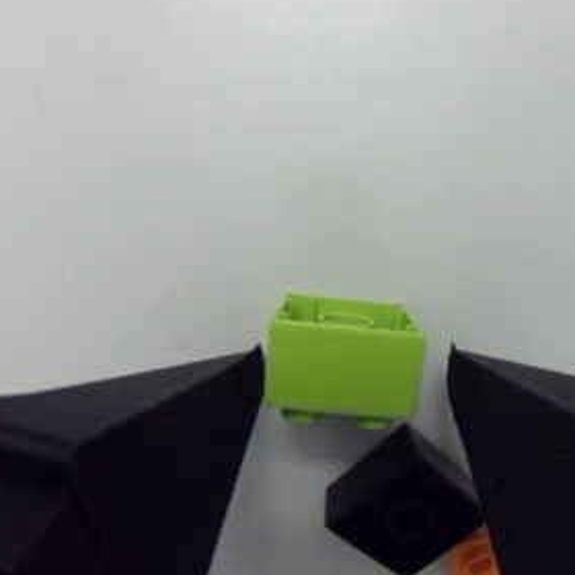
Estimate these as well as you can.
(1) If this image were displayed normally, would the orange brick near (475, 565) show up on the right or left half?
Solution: Right
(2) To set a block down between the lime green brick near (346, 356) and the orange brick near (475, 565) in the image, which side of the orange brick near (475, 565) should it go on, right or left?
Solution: Left
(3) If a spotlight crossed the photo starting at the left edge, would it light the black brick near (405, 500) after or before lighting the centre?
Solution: After
